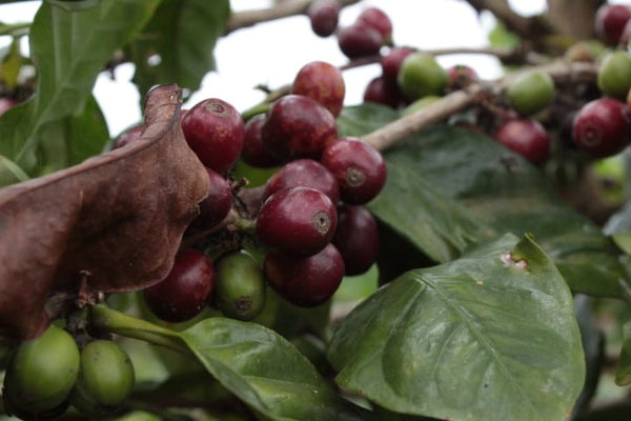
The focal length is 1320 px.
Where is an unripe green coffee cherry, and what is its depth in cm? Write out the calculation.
Position in the image: (102, 378)
Opposite edges: (90, 415), (114, 342)
Apparent size = √((114 − 90)² + (415 − 342)²) = 77 px
True size ≈ 1.3 cm
Depth = focal length × true size ÷ apparent size = 1320 × 1.3 ÷ 77 = 22.3 cm
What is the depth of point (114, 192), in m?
0.21
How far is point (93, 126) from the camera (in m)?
0.30
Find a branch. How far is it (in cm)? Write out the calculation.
Position in the image: (472, 98)
Opposite edges: (363, 138), (594, 64)
Apparent size = √((594 − 363)² + (138 − 64)²) = 243 px
True size ≈ 5.9 cm
Depth = focal length × true size ÷ apparent size = 1320 × 5.9 ÷ 243 = 32.0 cm
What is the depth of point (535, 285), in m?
0.24
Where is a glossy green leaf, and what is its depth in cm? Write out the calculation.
Position in the image: (485, 204)
Opposite edges: (342, 131), (626, 276)
Apparent size = √((626 − 342)² + (276 − 131)²) = 319 px
True size ≈ 7.5 cm
Depth = focal length × true size ÷ apparent size = 1320 × 7.5 ÷ 319 = 31.0 cm
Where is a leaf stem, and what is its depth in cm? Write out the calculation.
Position in the image: (135, 328)
Opposite edges: (89, 313), (189, 349)
Apparent size = √((189 − 89)² + (349 − 313)²) = 106 px
True size ≈ 1.9 cm
Depth = focal length × true size ÷ apparent size = 1320 × 1.9 ÷ 106 = 23.7 cm
